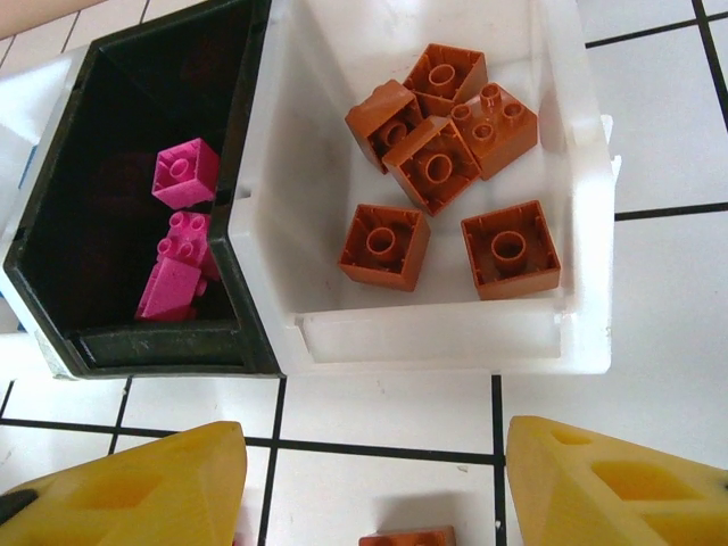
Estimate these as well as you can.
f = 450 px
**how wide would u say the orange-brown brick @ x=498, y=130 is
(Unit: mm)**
29 millimetres

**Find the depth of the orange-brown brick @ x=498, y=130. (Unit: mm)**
202 millimetres

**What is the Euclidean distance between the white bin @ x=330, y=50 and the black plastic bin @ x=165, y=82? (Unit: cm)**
10.4 centimetres

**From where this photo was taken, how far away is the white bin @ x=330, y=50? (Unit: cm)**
23.0 centimetres

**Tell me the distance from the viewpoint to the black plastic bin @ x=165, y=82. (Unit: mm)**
262 millimetres

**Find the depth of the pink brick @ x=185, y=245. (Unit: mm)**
239 millimetres

